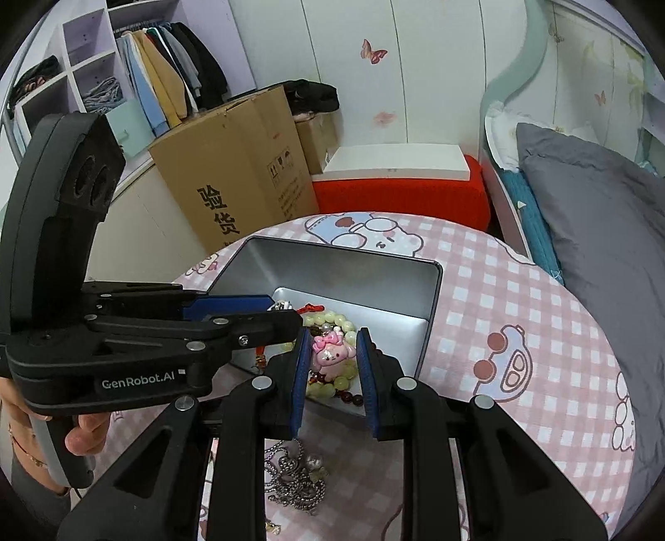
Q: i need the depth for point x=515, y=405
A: ~12.4 centimetres.
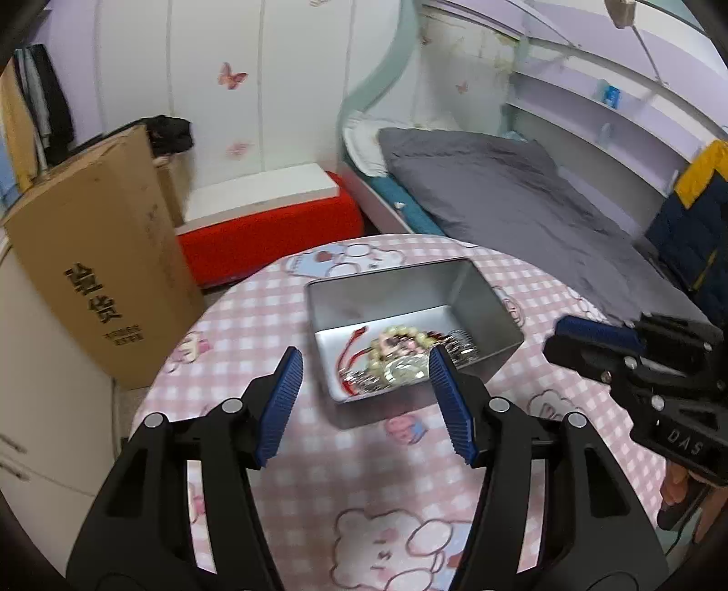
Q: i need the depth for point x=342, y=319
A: ~24.4 centimetres.
